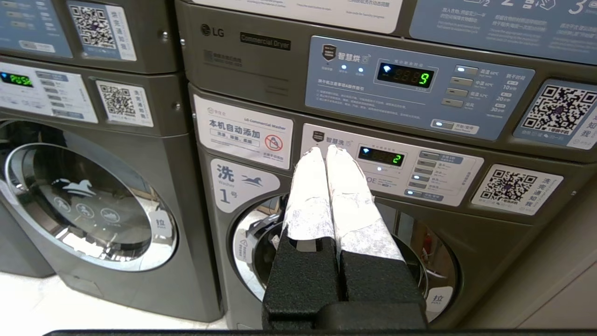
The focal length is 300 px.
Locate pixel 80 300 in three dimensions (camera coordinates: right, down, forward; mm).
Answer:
(-855, 515, 1169)

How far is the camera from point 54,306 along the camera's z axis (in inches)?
45.37

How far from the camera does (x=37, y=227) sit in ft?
2.989

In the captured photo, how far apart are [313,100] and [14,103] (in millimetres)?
634

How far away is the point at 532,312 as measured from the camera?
62.0cm

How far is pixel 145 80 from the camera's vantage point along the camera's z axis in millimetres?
549

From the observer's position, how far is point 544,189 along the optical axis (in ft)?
1.609

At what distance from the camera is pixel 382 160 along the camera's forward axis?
1.618ft

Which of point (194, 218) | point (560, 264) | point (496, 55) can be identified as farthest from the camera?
point (194, 218)

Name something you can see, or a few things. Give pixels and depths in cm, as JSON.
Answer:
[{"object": "dryer panel", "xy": [406, 77], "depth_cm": 40.7}]

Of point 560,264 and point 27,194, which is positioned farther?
point 27,194

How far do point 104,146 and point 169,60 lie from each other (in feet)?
0.903

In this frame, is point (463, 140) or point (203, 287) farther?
point (203, 287)

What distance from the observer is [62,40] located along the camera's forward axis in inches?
20.44

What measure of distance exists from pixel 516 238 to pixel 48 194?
3.741ft

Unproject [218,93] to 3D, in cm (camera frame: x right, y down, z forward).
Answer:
(-13.7, -12.4, 50.5)

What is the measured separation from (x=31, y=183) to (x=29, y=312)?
2.166 feet

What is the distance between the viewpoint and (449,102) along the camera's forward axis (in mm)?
415
